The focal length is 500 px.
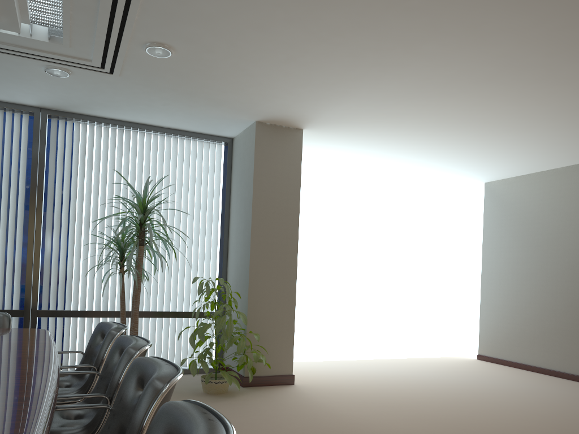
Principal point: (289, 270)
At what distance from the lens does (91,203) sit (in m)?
5.92

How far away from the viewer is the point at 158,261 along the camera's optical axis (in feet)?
20.3

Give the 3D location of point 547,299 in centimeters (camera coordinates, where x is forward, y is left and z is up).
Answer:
(737, -382, -44)

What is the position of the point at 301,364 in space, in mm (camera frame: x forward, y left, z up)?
(7282, -169, -1385)

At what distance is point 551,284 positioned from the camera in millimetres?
7331

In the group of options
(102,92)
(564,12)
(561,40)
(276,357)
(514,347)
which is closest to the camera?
(564,12)

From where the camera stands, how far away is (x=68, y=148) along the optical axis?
5778mm

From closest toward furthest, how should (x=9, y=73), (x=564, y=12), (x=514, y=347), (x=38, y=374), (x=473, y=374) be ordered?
(x=38, y=374) → (x=564, y=12) → (x=9, y=73) → (x=473, y=374) → (x=514, y=347)

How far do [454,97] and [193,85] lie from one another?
2473 millimetres

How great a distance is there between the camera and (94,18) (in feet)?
11.6

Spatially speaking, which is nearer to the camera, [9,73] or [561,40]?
[561,40]

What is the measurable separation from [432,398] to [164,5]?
15.0 ft

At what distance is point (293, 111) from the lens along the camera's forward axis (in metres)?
5.31

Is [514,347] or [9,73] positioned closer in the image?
[9,73]

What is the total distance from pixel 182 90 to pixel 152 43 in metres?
0.97

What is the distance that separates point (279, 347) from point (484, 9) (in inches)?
155

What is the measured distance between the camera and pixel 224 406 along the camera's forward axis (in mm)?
4792

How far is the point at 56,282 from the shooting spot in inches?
225

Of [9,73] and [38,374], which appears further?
[9,73]

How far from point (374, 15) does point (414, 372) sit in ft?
16.4

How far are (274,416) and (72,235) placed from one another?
3.22 m

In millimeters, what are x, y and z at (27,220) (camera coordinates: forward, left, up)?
(5647, 2962, 566)

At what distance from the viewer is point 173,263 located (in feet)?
20.7
